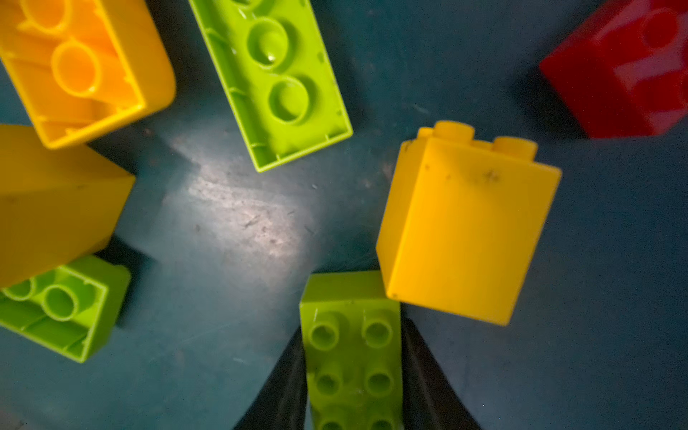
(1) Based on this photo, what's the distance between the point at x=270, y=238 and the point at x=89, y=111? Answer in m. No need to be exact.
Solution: 0.06 m
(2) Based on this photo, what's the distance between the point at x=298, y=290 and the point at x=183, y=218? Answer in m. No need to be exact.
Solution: 0.05 m
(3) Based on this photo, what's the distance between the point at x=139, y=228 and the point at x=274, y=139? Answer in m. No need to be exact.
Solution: 0.07 m
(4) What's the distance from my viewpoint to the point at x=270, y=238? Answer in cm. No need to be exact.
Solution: 9 cm
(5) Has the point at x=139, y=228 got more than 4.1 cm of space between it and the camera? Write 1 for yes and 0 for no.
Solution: 1
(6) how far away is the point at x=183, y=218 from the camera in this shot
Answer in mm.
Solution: 93 mm
